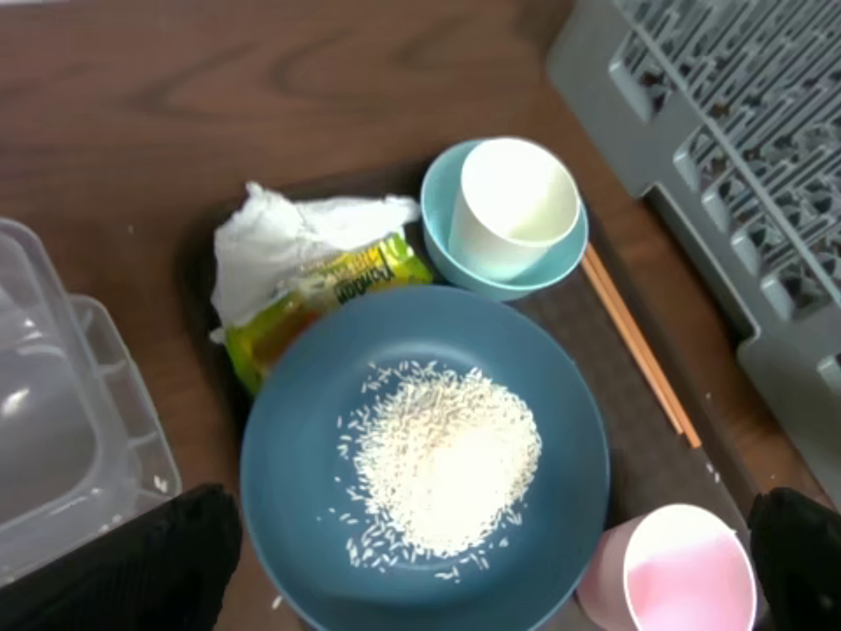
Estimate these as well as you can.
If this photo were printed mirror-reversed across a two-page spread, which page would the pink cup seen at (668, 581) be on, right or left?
left
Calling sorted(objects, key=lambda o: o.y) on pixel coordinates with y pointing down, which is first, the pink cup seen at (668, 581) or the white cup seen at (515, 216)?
the white cup
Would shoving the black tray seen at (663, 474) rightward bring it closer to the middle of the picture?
no
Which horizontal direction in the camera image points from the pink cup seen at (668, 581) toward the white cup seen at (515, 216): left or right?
left
